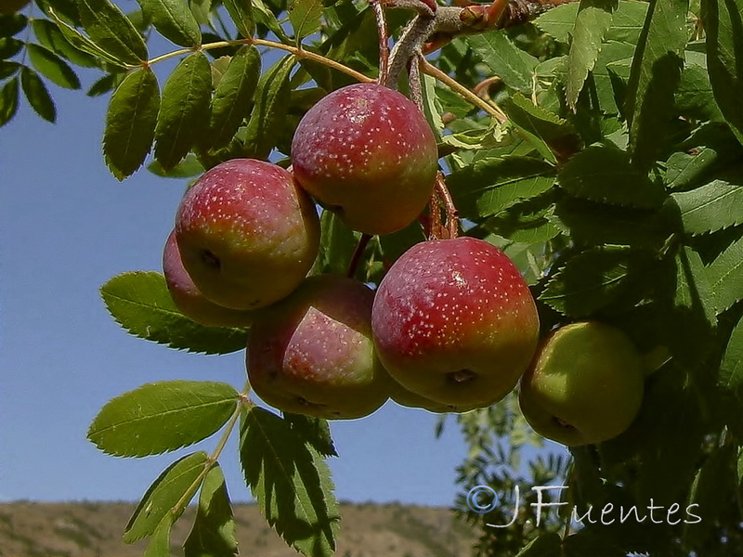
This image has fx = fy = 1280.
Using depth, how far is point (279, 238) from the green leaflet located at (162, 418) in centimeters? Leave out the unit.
7.0
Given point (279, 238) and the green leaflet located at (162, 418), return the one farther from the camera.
green leaflet located at (162, 418)
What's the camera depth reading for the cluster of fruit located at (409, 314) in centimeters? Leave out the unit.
19.9
